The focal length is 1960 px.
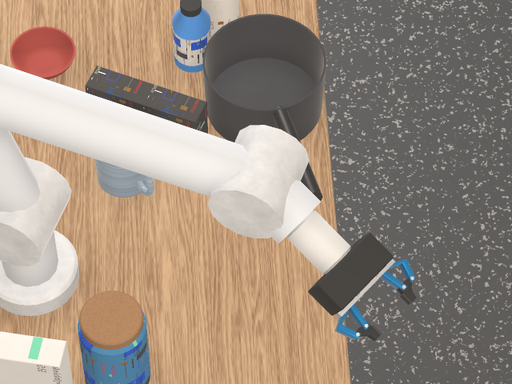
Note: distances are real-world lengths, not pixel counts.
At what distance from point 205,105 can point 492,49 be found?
1497 millimetres

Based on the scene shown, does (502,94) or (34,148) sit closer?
(34,148)

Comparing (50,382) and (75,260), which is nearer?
(50,382)

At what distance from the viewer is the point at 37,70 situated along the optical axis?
2.792 meters

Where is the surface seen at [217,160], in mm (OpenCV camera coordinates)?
(-46, -38, 2322)

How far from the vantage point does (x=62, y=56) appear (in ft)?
9.200

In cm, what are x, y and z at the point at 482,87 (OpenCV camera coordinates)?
(46.0, -21.2, 396.6)

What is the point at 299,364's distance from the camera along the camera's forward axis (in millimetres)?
2523

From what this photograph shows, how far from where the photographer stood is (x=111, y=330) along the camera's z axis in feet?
7.803

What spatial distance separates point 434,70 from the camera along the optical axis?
399.1 cm

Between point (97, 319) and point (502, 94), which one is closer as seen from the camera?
point (97, 319)

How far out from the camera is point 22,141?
272.5 cm

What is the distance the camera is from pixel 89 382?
246.9 cm

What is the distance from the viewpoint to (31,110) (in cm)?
227.1

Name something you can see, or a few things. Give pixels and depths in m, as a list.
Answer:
- pot (265,78): 2.784 m
- bottle (190,35): 2.727 m

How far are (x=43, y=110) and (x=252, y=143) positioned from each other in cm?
25.6

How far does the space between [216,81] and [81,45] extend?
0.681 feet

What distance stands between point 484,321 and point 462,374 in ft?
0.403
